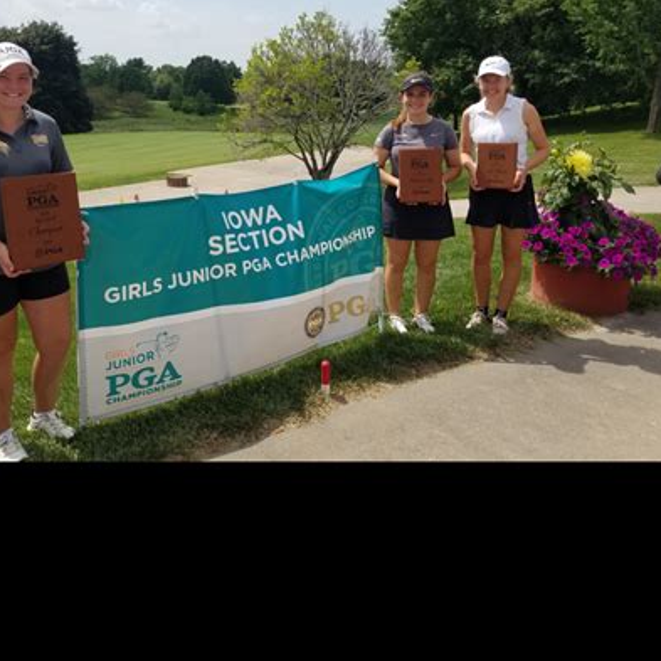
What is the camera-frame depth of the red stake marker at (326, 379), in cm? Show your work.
Opposite edges: (325, 359), (325, 395)
Real span across the view: about 22.4 cm
Span in pixels = 395 - 359 = 36 px
Focal length: about 700 px
Depth = focal length * real span / span in pixels = 700 * 22.4 / 36 = 435.6 cm
